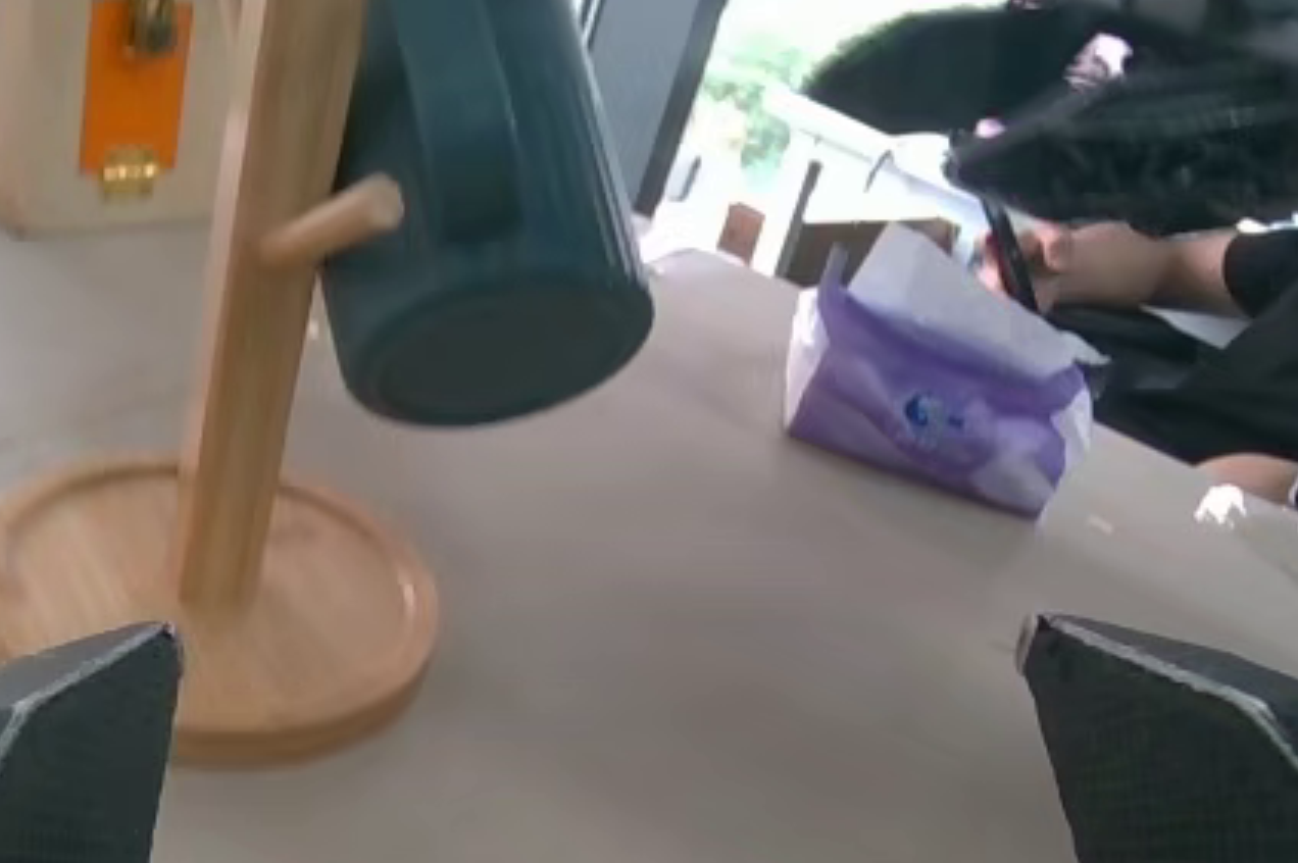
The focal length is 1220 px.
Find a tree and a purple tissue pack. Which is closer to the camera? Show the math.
Tree: at (270, 246), depth ≈ 25.1 cm
Purple tissue pack: at (935, 396), depth ≈ 50.5 cm
Depths: 25.1 < 50.5
Answer: tree
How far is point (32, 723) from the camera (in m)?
0.072
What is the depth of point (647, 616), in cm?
37.1
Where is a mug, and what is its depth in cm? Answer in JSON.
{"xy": [469, 172], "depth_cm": 23.1}
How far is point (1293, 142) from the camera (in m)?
0.321
